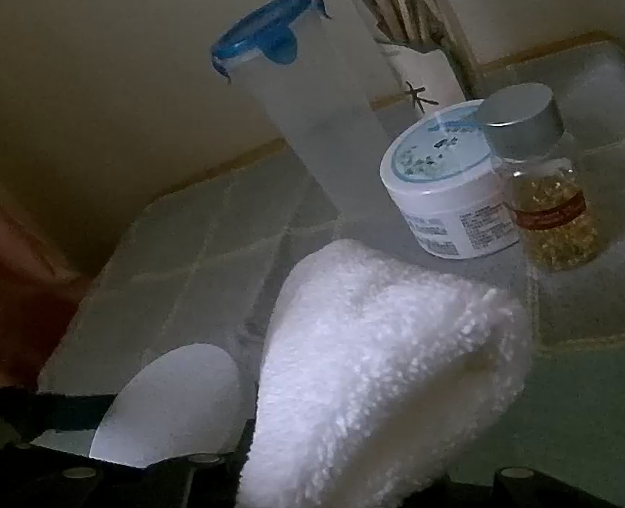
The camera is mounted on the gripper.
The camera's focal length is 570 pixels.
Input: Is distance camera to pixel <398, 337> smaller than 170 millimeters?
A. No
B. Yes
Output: B
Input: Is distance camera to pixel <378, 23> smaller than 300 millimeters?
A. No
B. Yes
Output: A
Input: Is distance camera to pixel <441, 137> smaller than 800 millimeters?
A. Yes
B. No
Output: A
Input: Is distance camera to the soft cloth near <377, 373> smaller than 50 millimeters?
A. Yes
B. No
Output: B
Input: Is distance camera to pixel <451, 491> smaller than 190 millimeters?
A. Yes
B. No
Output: A
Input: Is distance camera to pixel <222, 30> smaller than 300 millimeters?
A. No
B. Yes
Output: A
